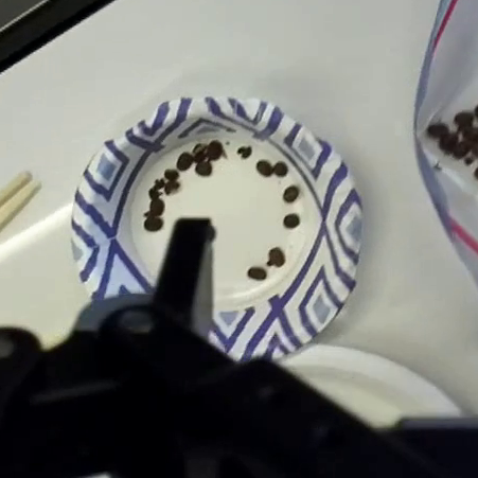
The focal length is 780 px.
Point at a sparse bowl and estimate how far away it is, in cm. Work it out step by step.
Position in the image: (246, 209)
Opposite edges: (90, 161), (355, 272)
Apparent size = √((355 - 90)² + (272 - 161)²) = 287 px
True size ≈ 14.5 cm
Depth = focal length · true size / apparent size = 780 · 14.5 / 287 = 39.4 cm
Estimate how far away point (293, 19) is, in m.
0.404
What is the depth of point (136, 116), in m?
0.418
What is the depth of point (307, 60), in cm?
40.9
